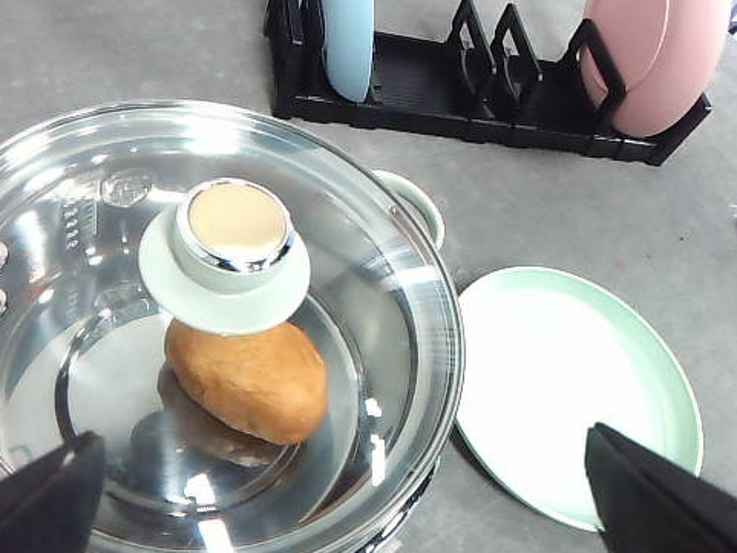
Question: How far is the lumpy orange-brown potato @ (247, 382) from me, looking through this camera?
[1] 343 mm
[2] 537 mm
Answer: [1]

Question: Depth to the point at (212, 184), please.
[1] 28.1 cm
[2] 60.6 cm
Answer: [1]

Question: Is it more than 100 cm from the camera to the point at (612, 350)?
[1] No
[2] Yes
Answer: [1]

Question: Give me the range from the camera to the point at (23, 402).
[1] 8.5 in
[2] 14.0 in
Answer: [2]

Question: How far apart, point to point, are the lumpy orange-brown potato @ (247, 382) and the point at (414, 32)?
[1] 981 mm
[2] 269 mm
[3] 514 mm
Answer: [3]

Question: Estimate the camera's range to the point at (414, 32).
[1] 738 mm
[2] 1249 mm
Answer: [1]

